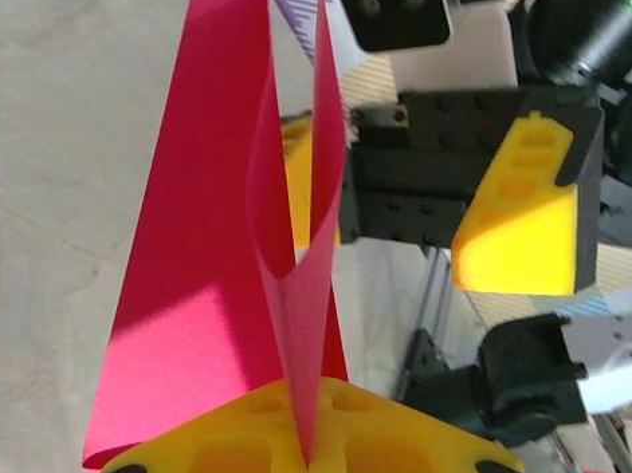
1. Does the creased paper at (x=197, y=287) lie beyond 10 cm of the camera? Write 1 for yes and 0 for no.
1
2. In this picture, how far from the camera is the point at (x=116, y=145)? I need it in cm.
The point at (x=116, y=145) sits about 31.7 cm away.
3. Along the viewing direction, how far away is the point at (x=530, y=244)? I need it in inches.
I'd estimate 5.7 in.
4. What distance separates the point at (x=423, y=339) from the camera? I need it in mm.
I'd say 570 mm.
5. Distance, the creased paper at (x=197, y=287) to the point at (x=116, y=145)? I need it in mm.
About 202 mm.
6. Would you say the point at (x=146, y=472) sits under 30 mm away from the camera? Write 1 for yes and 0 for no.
0
